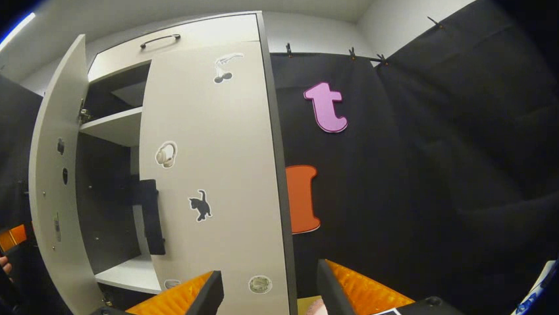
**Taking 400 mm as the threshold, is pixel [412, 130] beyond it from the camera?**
yes

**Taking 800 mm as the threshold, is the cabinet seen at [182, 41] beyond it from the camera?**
no

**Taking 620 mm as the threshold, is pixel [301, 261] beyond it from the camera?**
yes

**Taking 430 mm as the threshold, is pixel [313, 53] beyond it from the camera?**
yes

